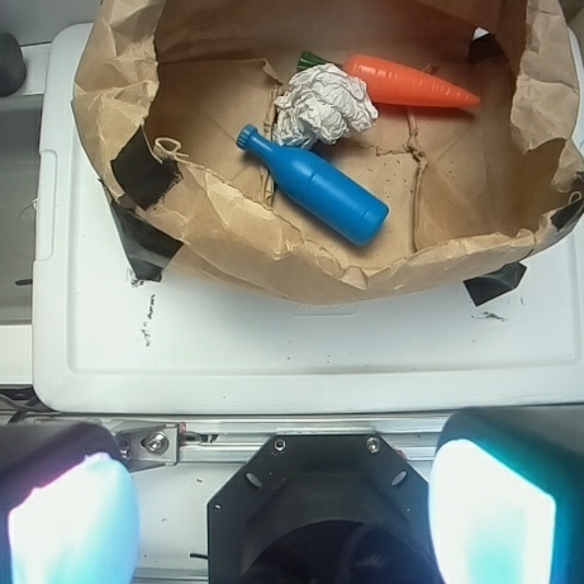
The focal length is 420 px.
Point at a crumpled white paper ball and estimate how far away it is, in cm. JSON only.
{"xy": [324, 104], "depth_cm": 26.0}
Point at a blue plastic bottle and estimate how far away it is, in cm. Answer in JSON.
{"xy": [314, 186], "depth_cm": 27.4}
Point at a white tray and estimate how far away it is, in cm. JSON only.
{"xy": [324, 359], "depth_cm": 28.6}
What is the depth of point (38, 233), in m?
0.295
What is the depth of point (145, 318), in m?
0.289
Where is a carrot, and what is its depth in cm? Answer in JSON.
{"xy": [411, 82], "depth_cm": 27.8}
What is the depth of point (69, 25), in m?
0.318
